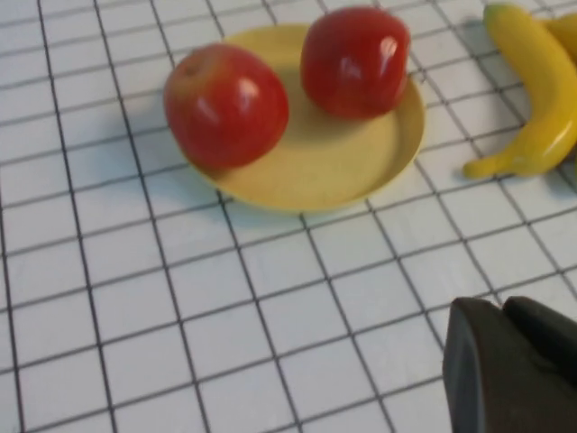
(1) Where along the depth axis is the yellow plate located at (315, 172), counting from the camera? [metres]
Solution: 0.38
(2) hey which is further back, the point at (453, 147) or the point at (226, 357)
Solution: point at (453, 147)
(3) How far is the point at (333, 398) from where the picture was taken? [metres]
Solution: 0.31
